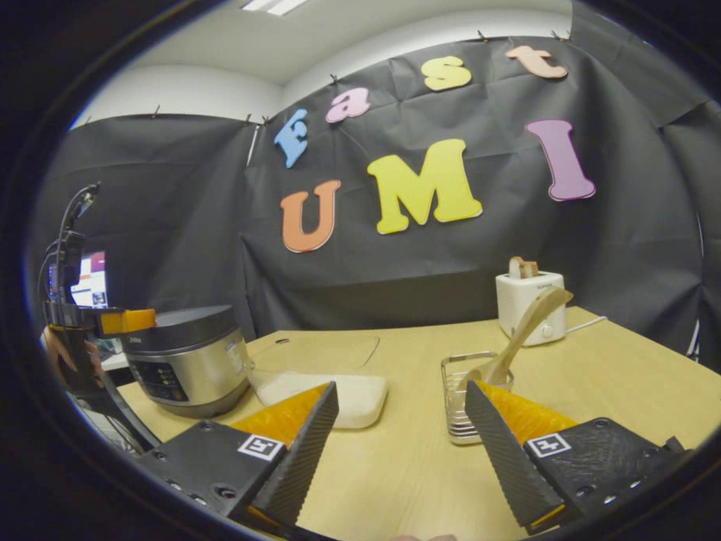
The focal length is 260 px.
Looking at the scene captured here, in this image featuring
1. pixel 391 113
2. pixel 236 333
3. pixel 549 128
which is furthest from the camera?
pixel 391 113

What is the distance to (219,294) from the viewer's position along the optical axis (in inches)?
46.86

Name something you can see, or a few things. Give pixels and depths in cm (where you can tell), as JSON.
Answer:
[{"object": "rice cooker", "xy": [187, 362], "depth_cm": 30.1}, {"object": "wooden table", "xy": [604, 386], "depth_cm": 21.7}, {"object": "chopstick holder", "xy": [458, 419]}, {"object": "rice container", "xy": [361, 400], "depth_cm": 32.8}, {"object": "wooden spoon", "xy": [526, 332]}]

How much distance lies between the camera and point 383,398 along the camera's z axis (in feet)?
1.133

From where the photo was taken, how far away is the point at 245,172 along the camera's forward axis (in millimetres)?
1381

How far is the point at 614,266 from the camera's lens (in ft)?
1.639

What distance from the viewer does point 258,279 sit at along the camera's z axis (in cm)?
123.8

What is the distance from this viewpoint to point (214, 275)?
1.191 metres

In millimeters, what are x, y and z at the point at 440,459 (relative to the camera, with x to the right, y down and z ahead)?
(80, 234, 203)

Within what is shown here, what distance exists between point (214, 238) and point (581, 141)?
1.642 metres

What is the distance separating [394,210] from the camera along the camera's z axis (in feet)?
2.836

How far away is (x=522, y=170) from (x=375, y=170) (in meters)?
0.515

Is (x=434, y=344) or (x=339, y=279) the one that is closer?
(x=434, y=344)

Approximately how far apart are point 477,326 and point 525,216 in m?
0.403

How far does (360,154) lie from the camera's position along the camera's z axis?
95.8 cm

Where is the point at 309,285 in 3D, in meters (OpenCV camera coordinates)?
(-0.210, 0.063, 1.051)

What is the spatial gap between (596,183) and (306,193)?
1.115 meters

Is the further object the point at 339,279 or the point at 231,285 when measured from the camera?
the point at 231,285
